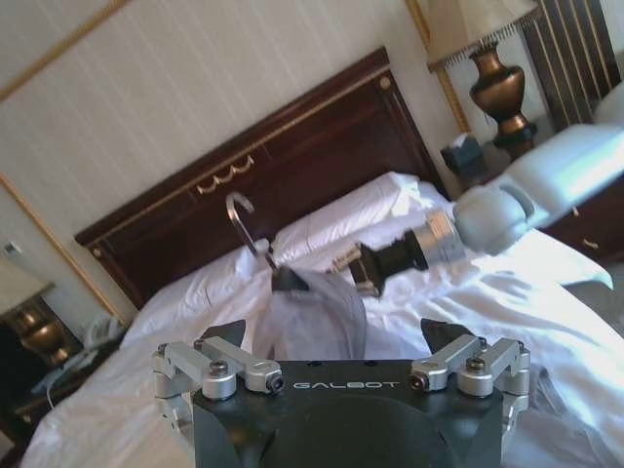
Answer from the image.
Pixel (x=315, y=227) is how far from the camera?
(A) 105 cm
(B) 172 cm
(B)
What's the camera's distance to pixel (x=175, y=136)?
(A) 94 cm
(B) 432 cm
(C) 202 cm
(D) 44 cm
(C)
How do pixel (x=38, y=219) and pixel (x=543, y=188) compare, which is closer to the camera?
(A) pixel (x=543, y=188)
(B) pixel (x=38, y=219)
(A)
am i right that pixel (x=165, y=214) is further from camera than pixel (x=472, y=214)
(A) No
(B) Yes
(B)
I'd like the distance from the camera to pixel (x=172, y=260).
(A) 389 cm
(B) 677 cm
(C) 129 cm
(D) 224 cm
(D)
